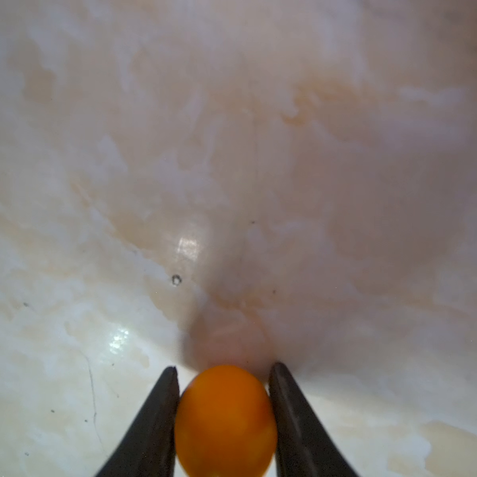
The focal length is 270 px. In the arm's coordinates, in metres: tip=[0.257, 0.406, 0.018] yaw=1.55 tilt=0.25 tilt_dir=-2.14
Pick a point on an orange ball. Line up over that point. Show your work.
Orange ball: pixel (226, 422)
Where the gripper would land: (222, 380)
Gap right in the picture: about 0.005 m
Gap up in the picture: about 0.005 m (as if seen from straight overhead; perspective puts the point's pixel below the landing spot)
Picture right, in the arm's axes = (cos(yaw), sin(yaw)) = (cos(1.55), sin(1.55)) = (0.021, 1.000)
Picture up, in the arm's axes = (-sin(yaw), cos(yaw)) = (-1.000, 0.021)
Move = gap right * picture right + gap up * picture up = 0.005 * (0.021, 1.000) + 0.005 * (-1.000, 0.021) = (-0.005, 0.005) m
New position = tip + move = (0.257, 0.406) + (-0.005, 0.005) = (0.252, 0.411) m
Length of the move = sqrt((-0.005)^2 + 0.005^2) = 0.007 m
Already lined up (within 0.02 m)? 0.007 < 0.02, so yes
